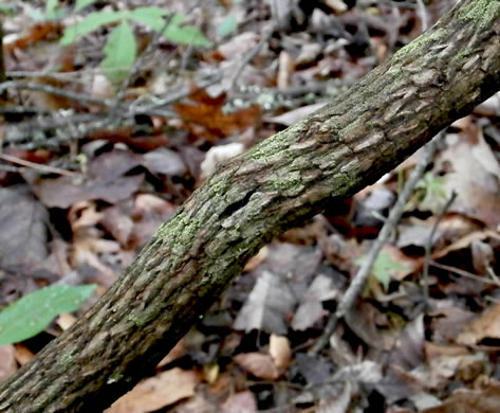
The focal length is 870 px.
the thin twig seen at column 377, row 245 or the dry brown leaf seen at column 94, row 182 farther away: dry brown leaf
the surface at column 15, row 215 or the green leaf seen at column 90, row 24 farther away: green leaf seen at column 90, row 24
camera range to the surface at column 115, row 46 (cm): 87.3
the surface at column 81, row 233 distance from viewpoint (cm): 74.3
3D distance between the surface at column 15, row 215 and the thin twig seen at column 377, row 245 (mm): 302
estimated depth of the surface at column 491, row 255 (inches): 27.8
